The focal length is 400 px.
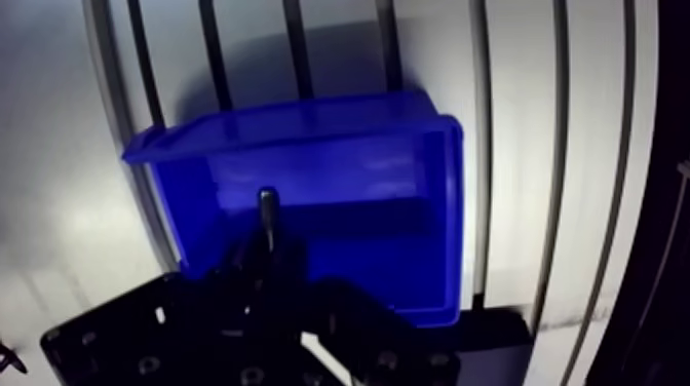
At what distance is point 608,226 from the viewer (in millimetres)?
239

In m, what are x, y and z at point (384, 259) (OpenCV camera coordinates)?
(0.024, 0.031, 0.218)

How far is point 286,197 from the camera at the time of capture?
0.801 feet

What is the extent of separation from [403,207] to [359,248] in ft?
0.122

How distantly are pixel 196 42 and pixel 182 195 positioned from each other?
0.092 m

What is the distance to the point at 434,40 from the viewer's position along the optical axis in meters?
0.194

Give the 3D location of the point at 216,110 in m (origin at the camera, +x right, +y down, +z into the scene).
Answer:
(-0.075, -0.056, 0.225)

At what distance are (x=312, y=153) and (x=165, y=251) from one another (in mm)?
140

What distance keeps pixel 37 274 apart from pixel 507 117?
0.428 meters

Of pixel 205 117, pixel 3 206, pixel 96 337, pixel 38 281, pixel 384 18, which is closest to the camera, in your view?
pixel 96 337

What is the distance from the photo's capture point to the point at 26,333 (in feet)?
1.182

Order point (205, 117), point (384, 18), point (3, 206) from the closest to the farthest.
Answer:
point (384, 18), point (205, 117), point (3, 206)

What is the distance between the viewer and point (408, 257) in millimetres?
216

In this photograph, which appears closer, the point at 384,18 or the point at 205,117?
the point at 384,18

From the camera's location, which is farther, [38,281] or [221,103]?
[38,281]

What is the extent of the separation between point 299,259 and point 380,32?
0.131 metres

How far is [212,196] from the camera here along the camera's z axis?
0.245 m

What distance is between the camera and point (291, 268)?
0.143 meters

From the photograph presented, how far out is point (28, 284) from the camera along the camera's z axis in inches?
12.31

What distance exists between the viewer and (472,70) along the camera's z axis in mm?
199

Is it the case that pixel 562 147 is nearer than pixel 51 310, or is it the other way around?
pixel 562 147

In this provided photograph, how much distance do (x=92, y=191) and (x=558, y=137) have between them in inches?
12.68

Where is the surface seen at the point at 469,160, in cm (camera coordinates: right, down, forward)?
(7.6, -2.5, 22.4)
